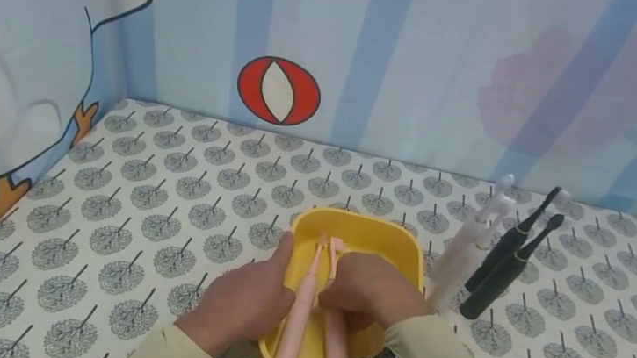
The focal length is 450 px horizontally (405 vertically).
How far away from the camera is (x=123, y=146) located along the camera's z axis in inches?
27.00

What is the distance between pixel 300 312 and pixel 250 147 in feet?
1.095

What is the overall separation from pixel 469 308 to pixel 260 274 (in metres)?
0.289

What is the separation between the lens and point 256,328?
1.367 feet

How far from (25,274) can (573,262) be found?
0.731m

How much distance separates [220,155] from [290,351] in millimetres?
360

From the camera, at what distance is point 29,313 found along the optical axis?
47.4 cm

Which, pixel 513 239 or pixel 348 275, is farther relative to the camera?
pixel 513 239

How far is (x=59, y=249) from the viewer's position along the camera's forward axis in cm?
53.7

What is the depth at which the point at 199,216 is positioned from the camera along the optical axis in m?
0.616

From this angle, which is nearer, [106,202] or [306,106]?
[106,202]

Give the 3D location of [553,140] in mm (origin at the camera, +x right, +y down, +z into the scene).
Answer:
(371, -69, 731)

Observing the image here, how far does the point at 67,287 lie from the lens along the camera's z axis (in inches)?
19.86

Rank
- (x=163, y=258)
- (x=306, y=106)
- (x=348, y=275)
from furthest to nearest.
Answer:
(x=306, y=106) > (x=163, y=258) > (x=348, y=275)

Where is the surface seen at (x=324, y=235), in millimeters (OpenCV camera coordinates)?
(7, 83, 605)

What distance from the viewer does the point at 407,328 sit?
0.395 m

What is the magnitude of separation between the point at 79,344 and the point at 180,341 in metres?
0.155

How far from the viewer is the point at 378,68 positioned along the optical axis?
0.688m

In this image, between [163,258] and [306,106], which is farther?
[306,106]

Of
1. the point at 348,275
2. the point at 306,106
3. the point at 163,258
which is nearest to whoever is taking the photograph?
the point at 348,275

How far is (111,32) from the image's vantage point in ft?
2.270

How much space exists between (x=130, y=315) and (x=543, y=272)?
0.554 meters

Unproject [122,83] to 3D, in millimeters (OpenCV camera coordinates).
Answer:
(-334, -181, 758)
